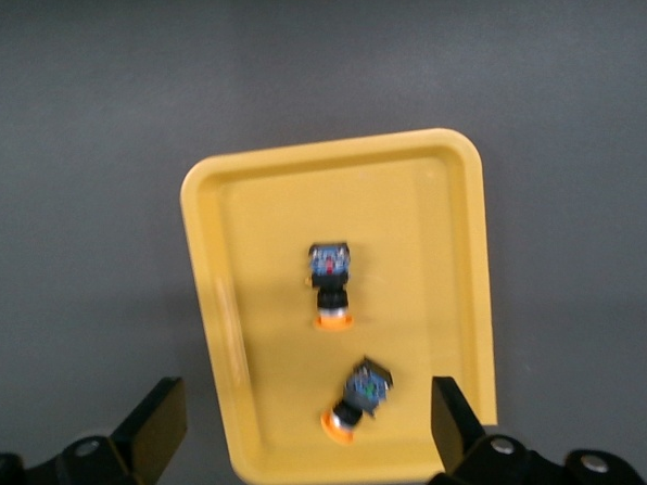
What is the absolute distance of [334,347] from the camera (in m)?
0.42

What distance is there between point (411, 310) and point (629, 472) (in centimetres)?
31.7

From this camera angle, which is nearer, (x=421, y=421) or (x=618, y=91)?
(x=618, y=91)

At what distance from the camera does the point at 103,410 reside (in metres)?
0.46

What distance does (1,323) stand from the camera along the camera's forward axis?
453mm

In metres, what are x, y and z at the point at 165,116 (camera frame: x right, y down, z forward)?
(-0.149, -0.119, 0.397)

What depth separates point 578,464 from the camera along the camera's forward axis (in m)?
0.10

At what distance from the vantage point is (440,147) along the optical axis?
359 millimetres

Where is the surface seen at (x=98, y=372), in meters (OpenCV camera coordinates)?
(-0.244, 0.141, 0.454)

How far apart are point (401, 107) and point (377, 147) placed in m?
0.05

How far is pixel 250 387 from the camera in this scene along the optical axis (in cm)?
43.6

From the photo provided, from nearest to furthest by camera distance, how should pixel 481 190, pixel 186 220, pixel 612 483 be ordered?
pixel 612 483 < pixel 481 190 < pixel 186 220

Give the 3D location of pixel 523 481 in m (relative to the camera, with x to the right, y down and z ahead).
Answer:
(0.045, 0.054, 0.093)

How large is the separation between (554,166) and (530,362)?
19.1 cm

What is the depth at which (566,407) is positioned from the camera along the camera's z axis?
41.4cm

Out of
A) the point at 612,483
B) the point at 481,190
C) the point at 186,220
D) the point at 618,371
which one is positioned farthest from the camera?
the point at 618,371

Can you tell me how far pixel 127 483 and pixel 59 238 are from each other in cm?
41.8

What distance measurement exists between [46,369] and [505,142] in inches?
20.74

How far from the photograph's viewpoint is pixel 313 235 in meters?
0.40

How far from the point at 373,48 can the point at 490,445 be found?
34.7cm

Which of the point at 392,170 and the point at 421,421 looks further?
the point at 421,421

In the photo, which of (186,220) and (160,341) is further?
(160,341)

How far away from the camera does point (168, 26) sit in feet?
1.25
